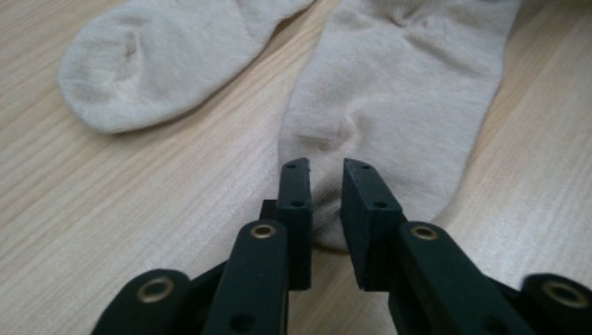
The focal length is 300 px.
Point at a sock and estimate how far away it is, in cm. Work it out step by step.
Location: (397, 84)
Opposite edges: (301, 75), (472, 143)
Apparent span = √((472 − 301)² + (143 − 75)²) = 184 px
Actual span ≈ 7.3 cm
Depth = focal length × actual span ÷ apparent span = 300 × 7.3 ÷ 184 = 11.9 cm
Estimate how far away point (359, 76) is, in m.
0.126
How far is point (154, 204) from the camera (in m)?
0.119
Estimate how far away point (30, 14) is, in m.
0.170
